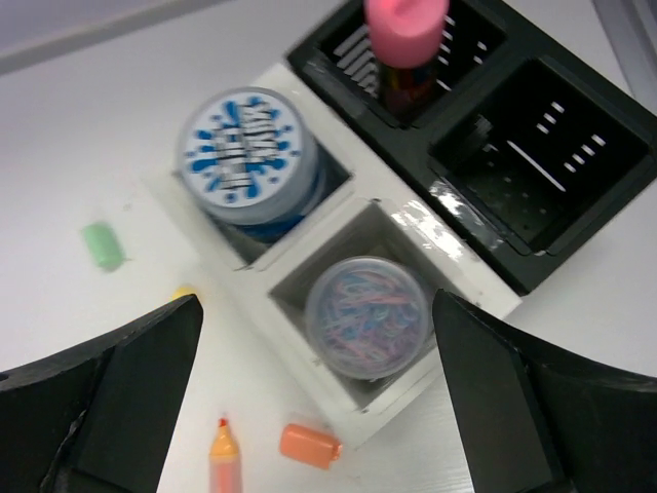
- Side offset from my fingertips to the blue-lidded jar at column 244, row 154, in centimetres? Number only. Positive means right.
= -3.4
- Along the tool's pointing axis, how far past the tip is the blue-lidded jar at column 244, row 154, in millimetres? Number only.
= 74
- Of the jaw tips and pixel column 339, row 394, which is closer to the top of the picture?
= the jaw tips
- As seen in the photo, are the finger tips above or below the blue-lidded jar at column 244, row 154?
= below
